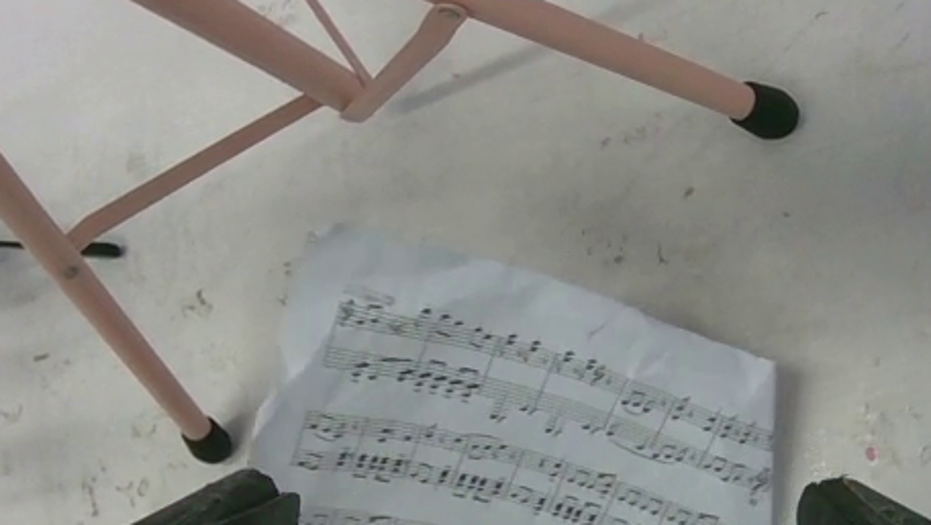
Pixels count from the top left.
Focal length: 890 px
For the sheet-music page located at (x=513, y=438) to get to the pink music stand located at (x=219, y=15), it must be dragged across the image to the left.
In this shot, the vertical image direction of the pink music stand located at (x=219, y=15) with respect to the sheet-music page located at (x=513, y=438) is up.
